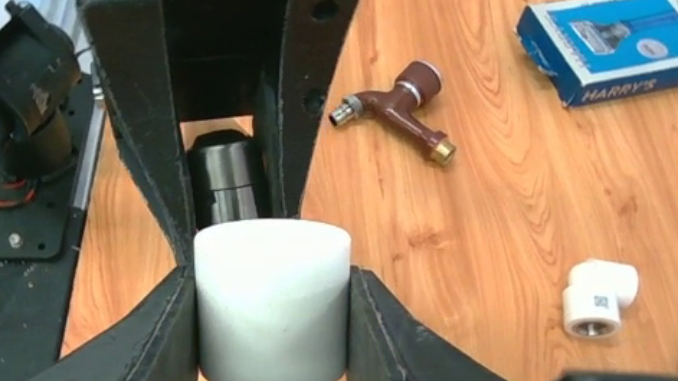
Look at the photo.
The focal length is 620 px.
<question>What's the distance to the white elbow fitting at pixel x=602, y=282 from the camera position? Use cm.</question>
<answer>45.1</answer>
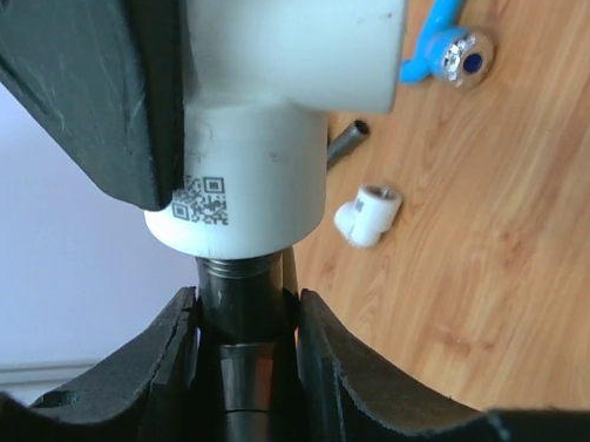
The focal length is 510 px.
<question>What's the distance to the white elbow fitting at pixel x=364, y=218 from the camera position? Use cm.</question>
<answer>43.7</answer>
